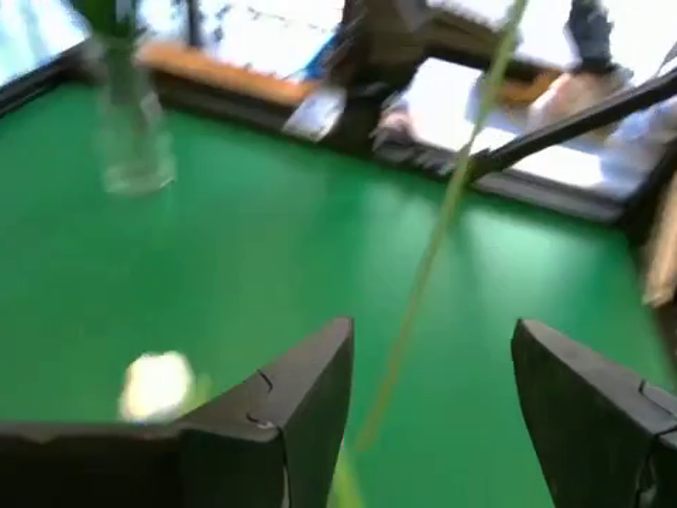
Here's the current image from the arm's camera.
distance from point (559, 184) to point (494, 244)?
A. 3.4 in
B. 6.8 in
B. 6.8 in
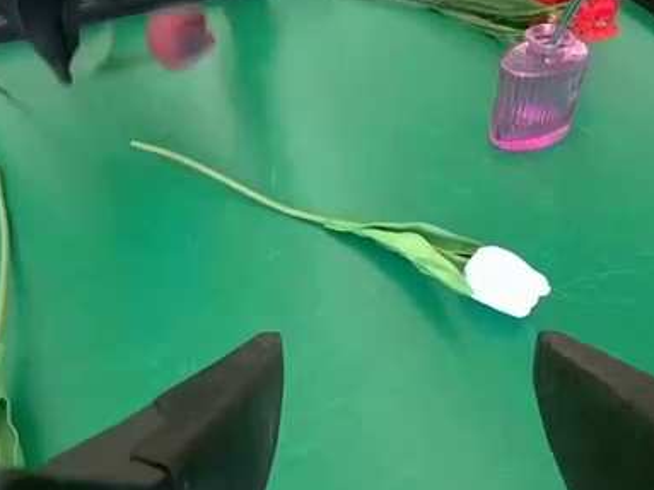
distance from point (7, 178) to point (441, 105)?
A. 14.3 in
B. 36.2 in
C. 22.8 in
A. 14.3 in
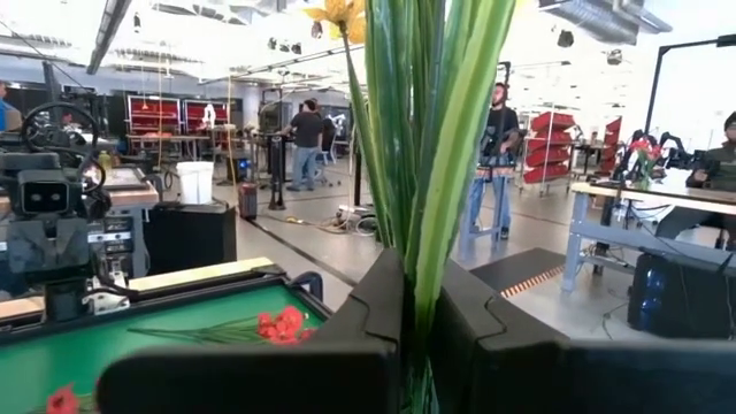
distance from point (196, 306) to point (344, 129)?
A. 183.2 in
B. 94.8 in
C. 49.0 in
A. 183.2 in
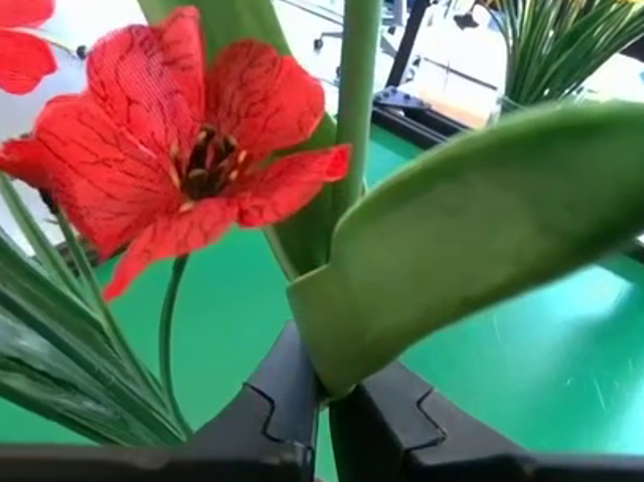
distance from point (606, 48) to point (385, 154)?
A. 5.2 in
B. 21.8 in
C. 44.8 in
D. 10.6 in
D. 10.6 in
